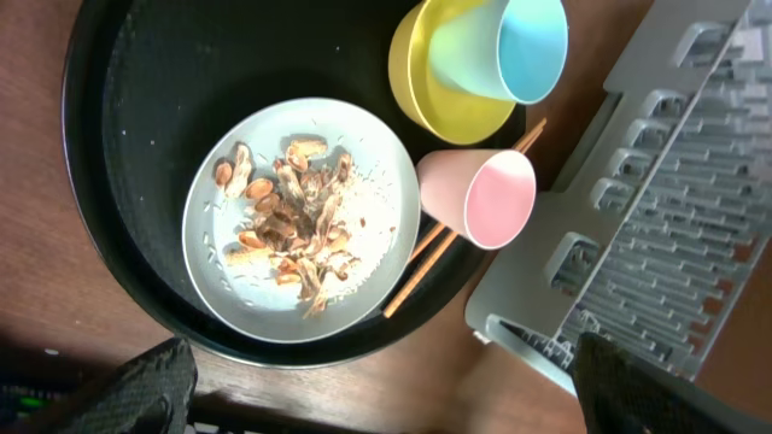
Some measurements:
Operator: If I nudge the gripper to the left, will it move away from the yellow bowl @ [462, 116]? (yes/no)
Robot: yes
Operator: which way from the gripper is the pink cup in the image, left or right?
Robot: right
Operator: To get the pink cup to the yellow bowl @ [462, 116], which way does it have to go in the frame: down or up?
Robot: up
